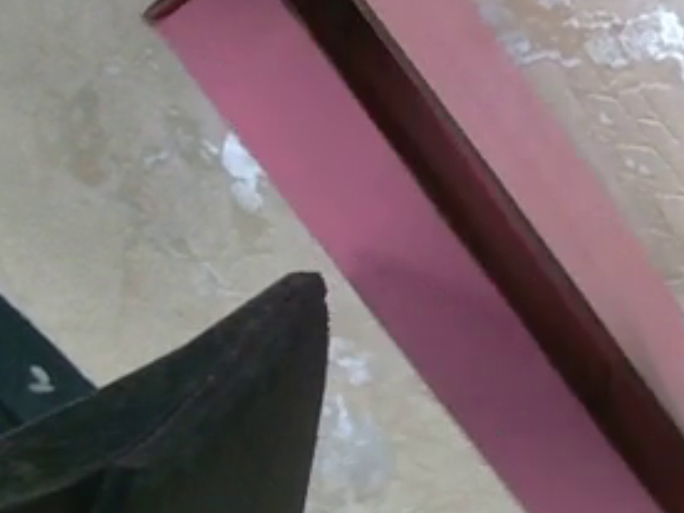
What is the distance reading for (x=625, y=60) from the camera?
22.6 centimetres

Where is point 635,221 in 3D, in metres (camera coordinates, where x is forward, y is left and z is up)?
(0.240, -0.074, 0.009)

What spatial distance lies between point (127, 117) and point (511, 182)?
4.92 inches

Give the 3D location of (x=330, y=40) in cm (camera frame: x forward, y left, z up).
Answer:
(14.9, 0.2, 3.3)

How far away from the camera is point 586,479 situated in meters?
0.162

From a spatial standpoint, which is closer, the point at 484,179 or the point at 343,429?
the point at 484,179

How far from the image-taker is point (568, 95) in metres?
0.230

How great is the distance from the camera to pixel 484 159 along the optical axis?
14.8 centimetres

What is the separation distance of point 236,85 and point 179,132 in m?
0.097

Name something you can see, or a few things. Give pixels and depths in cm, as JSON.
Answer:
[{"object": "paper box", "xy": [422, 184], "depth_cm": 15.0}]

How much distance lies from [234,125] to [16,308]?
0.149m

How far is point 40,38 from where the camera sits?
245 millimetres

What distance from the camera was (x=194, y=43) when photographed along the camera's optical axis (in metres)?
0.154

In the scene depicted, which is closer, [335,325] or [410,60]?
[410,60]

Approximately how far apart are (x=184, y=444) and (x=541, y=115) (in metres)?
0.146

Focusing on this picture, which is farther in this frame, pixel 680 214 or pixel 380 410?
pixel 380 410

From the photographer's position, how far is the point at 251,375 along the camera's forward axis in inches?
4.25

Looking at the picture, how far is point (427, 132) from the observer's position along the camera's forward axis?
5.93 inches
